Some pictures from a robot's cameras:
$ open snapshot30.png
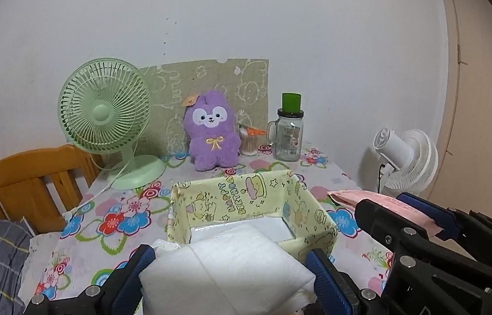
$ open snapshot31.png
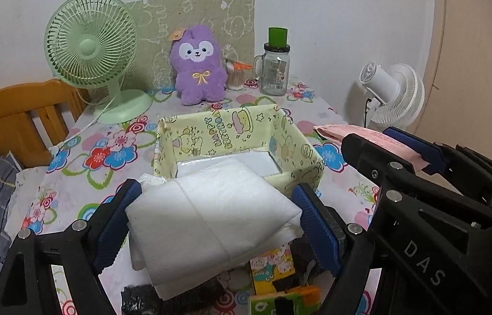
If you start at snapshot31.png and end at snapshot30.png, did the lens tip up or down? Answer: up
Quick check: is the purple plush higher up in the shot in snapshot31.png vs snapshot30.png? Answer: yes
